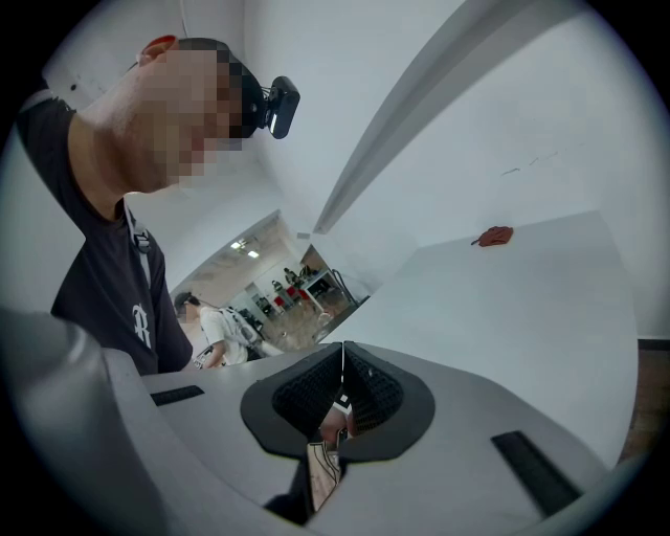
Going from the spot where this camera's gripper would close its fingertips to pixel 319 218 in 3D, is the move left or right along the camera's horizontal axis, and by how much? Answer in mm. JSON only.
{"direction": "left", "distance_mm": 182}

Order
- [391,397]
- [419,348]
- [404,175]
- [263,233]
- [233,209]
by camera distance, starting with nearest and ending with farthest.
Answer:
[391,397]
[419,348]
[404,175]
[233,209]
[263,233]

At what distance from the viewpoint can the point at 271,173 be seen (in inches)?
75.57

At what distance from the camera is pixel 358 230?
147.3 centimetres

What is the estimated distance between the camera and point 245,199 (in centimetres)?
196.8

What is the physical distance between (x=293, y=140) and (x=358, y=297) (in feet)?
7.653

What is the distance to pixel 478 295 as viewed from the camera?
1.249 feet

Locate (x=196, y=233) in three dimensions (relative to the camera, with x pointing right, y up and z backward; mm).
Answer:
(-1947, 442, -1741)

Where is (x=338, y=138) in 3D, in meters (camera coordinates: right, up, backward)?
(0.007, 0.641, -0.672)

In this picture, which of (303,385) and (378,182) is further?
(378,182)

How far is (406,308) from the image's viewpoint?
0.597 m

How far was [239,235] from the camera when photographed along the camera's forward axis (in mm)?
1935

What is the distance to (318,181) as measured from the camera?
1126mm

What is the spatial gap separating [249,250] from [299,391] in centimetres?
541.5

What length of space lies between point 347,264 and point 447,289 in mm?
1914

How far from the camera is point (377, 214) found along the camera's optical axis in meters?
1.098

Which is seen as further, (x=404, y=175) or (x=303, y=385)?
(x=404, y=175)

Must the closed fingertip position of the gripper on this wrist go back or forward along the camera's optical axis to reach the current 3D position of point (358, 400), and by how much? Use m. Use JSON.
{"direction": "back", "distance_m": 0.026}

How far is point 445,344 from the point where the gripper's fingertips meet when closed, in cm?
40.6

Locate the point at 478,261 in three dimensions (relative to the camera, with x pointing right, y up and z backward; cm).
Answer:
(54.1, 1.8, -48.6)

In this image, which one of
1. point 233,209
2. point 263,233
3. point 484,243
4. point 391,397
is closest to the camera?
point 391,397

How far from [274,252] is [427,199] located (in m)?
4.876

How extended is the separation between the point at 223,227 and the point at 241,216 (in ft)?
0.961

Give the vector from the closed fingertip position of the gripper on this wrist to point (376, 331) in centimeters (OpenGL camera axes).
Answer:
(16.3, -20.9, -49.1)

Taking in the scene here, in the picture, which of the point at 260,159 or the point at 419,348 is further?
the point at 260,159

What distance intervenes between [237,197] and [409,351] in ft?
8.368

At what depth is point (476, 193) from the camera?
47.9 cm
